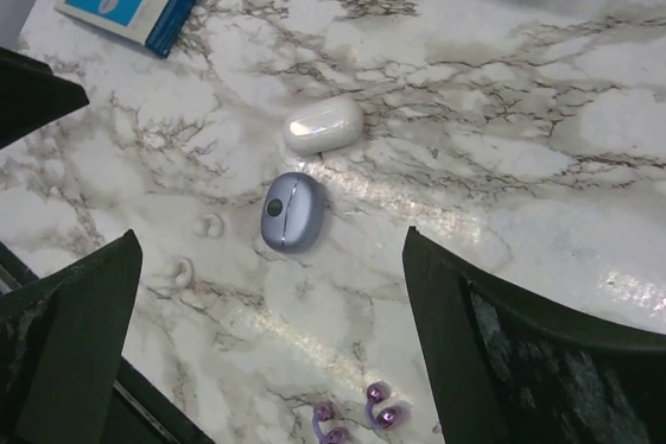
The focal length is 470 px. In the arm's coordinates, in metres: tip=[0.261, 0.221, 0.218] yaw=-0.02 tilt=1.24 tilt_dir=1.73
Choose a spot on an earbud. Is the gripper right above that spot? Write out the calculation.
Earbud: at (337, 435)
Where the gripper would land: (417, 295)
Gap right in the image: about -0.060 m
Gap up in the image: about -0.089 m
Image right, in the arm's axes = (cos(yaw), sin(yaw)) = (cos(-0.02), sin(-0.02)) = (1.000, -0.020)
Image up, in the arm's axes = (-sin(yaw), cos(yaw)) = (0.020, 1.000)
Move = gap right * image right + gap up * image up = -0.060 * (1.000, -0.020) + (-0.089) * (0.020, 1.000) = (-0.062, -0.088) m
New position = tip + move = (0.261, 0.221) + (-0.062, -0.088) = (0.199, 0.133) m
Length of the move = sqrt((-0.062)^2 + (-0.088)^2) = 0.108 m
Lined up (within 0.02 m)? 0.108 >= 0.02, so no
